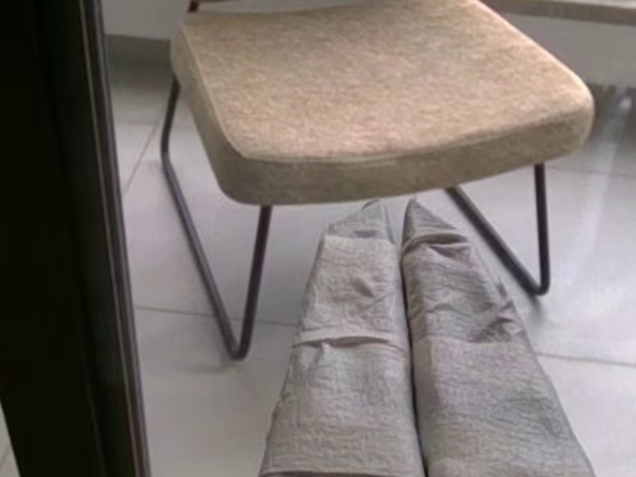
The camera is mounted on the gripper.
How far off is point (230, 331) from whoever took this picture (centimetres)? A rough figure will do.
160 cm
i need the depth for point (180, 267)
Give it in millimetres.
1734 mm
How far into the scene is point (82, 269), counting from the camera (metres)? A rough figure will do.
0.67 m
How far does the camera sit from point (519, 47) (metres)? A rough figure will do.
1.63 m
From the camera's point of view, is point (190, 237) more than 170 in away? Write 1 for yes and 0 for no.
0
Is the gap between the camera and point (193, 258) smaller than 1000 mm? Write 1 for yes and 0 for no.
0
